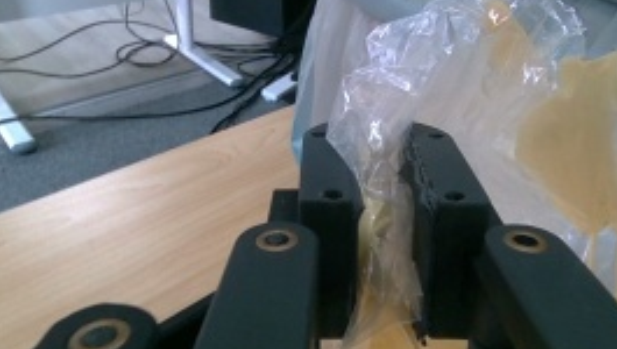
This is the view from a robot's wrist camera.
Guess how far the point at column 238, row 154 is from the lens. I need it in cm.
55.4 cm.
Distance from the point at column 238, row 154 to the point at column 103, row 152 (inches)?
45.1 in.
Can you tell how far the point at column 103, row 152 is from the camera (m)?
1.563 m.
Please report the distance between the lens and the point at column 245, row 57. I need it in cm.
218.0 cm.
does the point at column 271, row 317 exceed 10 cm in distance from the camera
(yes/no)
No.
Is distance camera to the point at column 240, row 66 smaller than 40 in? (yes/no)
No.
